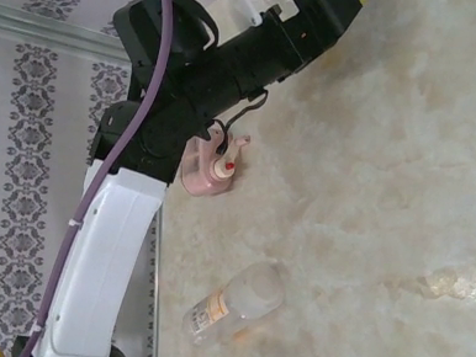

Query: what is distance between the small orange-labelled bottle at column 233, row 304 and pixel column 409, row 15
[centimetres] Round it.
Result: 36
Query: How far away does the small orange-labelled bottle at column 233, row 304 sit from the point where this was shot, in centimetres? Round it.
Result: 56
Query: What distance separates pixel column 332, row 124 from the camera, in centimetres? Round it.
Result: 54
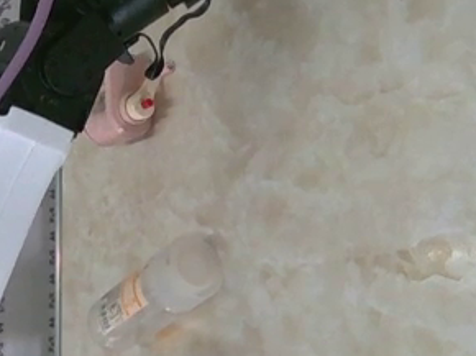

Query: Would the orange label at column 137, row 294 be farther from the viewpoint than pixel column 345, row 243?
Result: yes
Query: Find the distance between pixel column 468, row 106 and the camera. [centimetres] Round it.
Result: 40
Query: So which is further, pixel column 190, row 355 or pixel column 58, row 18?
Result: pixel column 190, row 355
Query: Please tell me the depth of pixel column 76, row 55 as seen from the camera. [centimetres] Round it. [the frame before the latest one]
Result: 89
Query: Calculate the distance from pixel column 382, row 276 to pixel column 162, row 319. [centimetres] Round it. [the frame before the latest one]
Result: 45
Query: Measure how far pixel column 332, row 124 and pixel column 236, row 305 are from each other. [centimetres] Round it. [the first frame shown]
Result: 23
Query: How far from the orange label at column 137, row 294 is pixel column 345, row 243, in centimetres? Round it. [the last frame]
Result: 20
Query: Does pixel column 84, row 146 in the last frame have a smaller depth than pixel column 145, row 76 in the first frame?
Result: no
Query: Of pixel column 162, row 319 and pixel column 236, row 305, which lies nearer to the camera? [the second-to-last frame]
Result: pixel column 236, row 305
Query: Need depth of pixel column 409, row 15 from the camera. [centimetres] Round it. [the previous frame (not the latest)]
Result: 48
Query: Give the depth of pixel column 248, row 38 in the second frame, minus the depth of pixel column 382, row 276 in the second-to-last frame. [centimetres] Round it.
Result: 9
